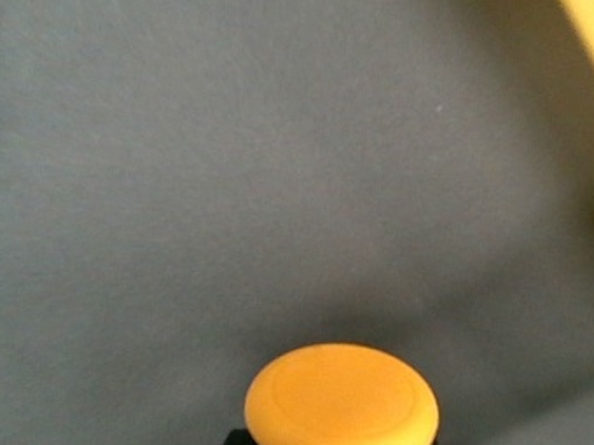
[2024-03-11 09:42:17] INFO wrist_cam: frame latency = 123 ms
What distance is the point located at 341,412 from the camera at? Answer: 13.3 cm
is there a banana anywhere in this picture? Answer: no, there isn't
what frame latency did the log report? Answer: the log reported a frame latency of 123 ms.
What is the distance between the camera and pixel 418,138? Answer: 15.0 cm
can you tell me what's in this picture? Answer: it's a blurry close-up of a plain dark grey surface, with a rounded orange object at the bottom and something yellowish in the top right corner.
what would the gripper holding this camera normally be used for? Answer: it's normally used for grabbing and moving things.
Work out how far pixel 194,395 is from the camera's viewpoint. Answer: 17.0 cm
